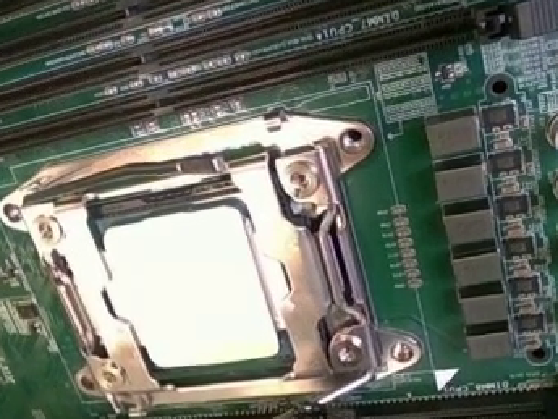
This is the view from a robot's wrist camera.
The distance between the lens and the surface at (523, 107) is 13.5 centimetres.
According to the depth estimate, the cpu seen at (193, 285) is 16.1 centimetres from the camera.
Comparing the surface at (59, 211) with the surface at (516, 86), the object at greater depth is the surface at (59, 211).
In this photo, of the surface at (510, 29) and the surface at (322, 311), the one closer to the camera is the surface at (510, 29).
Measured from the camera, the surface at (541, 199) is 14.1 centimetres away.
